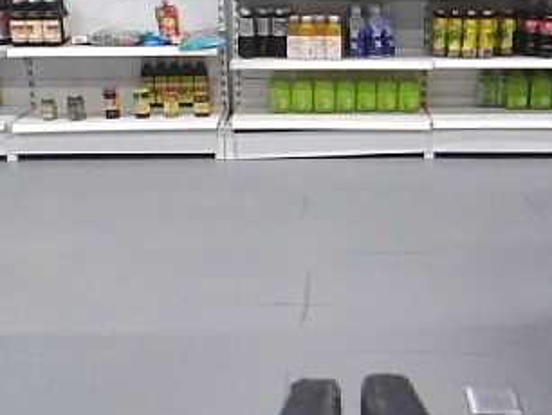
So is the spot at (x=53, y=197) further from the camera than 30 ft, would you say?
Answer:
no
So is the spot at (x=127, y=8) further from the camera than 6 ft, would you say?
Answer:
yes
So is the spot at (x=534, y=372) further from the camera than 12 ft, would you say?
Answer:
no
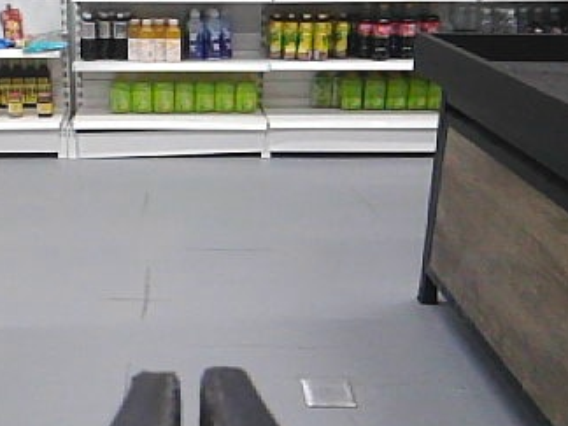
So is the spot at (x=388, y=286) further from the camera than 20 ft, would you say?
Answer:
no
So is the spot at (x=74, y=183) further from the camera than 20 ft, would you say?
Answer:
no
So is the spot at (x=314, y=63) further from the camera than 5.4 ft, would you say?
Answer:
yes
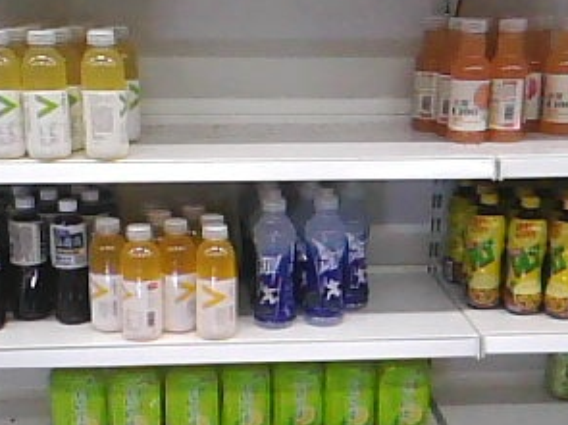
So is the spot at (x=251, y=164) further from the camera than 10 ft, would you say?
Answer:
no
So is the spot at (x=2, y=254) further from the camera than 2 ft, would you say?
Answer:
yes
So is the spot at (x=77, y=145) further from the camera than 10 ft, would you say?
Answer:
no
